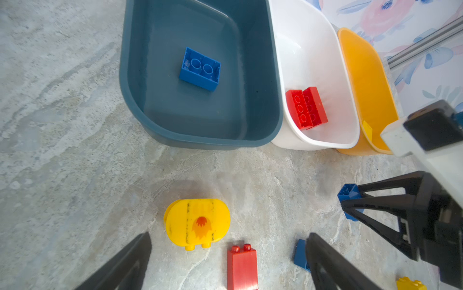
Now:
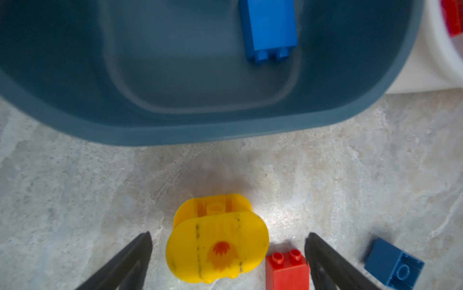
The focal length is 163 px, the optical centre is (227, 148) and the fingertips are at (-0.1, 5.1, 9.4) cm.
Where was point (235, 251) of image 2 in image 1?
[210, 225]
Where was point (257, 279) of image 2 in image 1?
[220, 271]
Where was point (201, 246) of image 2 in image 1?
[189, 218]
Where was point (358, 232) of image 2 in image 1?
[287, 235]
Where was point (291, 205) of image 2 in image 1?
[243, 211]
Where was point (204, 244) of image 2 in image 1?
[191, 217]
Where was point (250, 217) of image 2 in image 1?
[219, 203]
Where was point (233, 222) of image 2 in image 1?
[209, 204]
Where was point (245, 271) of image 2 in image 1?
[215, 241]
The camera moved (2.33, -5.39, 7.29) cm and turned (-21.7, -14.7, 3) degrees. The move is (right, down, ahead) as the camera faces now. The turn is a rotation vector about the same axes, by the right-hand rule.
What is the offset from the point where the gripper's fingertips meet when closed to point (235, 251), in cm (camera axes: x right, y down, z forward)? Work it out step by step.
Same point in image 1: (210, 225)
Lens distortion: small
Corrected for the turn = (210, 225) rotated by (21.7, 14.7, -3) degrees = (254, 158)
Shift in y = 158 - 251 = -93 px
Pixels from centre = 158 - 148 = 10 px
Depth = (focal length · move down - pixels from centre · move ahead) / shift = (163 · (-5.39) - 10 · 7.29) / (-93) = (-878.57 - 72.9) / (-93) = -951.47 / (-93) = 10.2 cm
Right of the camera ≈ 0.5 cm
Down from the camera ≈ 6.1 cm
Offset = (right, down, depth) - fingertips = (0.5, 6.1, 10.2) - (-0.1, 5.1, 9.4) = (0.6, 1.0, 0.8) cm
Would the fingertips close on that exact spot? maybe
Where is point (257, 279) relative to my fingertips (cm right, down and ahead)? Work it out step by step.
Same point in image 1: (220, 271)
Lens distortion: small
Corrected for the turn = (220, 271) rotated by (21.7, 14.7, -3) degrees = (264, 193)
Shift in y = 193 - 279 = -86 px
Pixels from centre = 193 - 148 = 45 px
Depth = (focal length · move down - pixels from centre · move ahead) / shift = (163 · (-5.39) - 45 · 7.29) / (-86) = (-878.57 - 328.05) / (-86) = -1206.62 / (-86) = 14.0 cm
Right of the camera ≈ 2.6 cm
Down from the camera ≈ 10.5 cm
Offset = (right, down, depth) - fingertips = (2.6, 10.5, 14.0) - (-0.1, 5.1, 9.4) = (2.7, 5.4, 4.6) cm
Would the fingertips close on that exact spot? no
